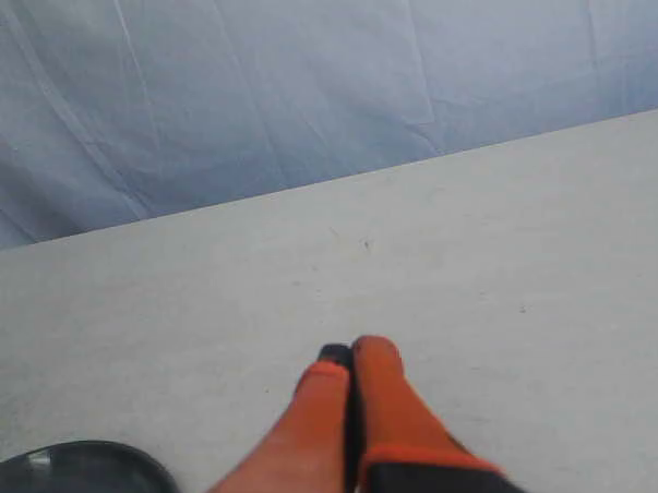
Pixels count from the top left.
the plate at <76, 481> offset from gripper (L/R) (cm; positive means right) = -18.1
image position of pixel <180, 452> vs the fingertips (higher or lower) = lower
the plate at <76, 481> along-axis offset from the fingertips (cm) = 18.8
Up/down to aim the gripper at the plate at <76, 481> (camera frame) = down
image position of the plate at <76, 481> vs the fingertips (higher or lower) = lower
